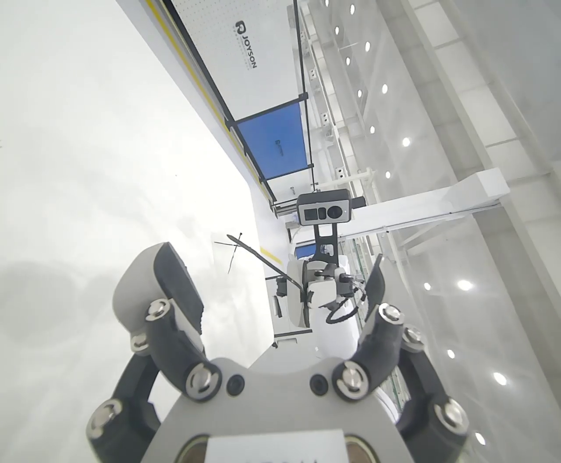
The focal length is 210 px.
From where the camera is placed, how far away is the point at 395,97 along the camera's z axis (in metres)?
3.81

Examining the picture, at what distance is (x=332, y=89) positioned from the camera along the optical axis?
4.68 m

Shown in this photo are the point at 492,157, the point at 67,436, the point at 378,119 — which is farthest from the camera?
the point at 378,119

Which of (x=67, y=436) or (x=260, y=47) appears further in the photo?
(x=260, y=47)

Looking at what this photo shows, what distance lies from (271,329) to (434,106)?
175.94 inches

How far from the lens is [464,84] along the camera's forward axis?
8.817 ft

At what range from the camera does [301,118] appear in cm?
240.6

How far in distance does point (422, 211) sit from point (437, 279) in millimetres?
1580

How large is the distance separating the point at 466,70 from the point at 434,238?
2.63 metres

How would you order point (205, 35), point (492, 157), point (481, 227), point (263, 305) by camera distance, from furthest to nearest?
point (481, 227)
point (492, 157)
point (205, 35)
point (263, 305)

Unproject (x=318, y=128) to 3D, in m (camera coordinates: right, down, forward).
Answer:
(0.939, -2.626, 4.439)

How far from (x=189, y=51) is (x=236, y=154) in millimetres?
1026

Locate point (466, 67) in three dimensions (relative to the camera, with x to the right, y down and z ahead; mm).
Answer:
(2710, -2546, 2696)

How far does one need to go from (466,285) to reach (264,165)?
3856 mm

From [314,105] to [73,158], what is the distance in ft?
17.12

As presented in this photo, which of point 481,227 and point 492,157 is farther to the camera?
point 481,227

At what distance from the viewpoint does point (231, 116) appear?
2.36 metres

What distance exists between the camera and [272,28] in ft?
5.41

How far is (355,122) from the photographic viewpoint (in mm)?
4660

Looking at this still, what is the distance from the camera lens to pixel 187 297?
9.6 cm

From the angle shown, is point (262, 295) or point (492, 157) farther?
point (492, 157)

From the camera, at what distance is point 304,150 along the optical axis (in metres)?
2.88

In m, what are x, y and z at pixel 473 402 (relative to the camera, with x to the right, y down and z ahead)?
(3.328, 2.676, 3.187)
